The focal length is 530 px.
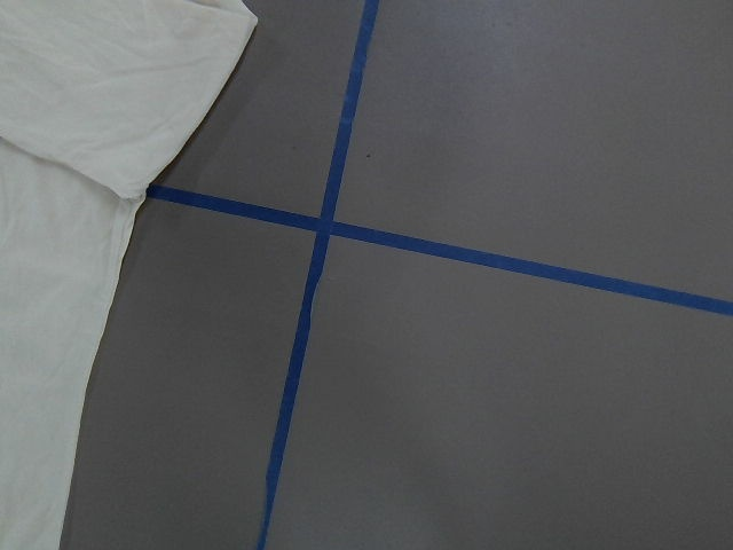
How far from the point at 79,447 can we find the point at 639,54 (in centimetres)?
50.6

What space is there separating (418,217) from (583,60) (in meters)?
0.164

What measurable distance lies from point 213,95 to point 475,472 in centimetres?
33.6

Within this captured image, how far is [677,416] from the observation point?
0.393m

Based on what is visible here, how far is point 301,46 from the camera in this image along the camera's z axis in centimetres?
38.6

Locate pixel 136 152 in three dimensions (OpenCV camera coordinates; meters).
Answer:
(-0.165, -0.086, 0.378)

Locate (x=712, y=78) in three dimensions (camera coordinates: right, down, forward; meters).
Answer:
(0.251, -0.142, 0.383)

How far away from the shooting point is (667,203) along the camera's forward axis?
1.271 feet

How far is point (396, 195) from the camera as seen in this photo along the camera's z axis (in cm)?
38.9

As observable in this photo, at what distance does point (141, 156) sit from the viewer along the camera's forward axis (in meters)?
0.377

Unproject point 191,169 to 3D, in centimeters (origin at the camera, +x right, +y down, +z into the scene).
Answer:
(-12.9, -7.7, 39.0)

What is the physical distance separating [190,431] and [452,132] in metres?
0.295

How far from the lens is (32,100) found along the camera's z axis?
38.5 cm

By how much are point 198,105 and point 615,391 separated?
36.9 cm

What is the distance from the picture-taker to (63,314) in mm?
392

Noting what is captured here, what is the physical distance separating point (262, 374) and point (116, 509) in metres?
0.153

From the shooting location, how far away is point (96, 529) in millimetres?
401

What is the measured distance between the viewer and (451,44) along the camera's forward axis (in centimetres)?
38.4
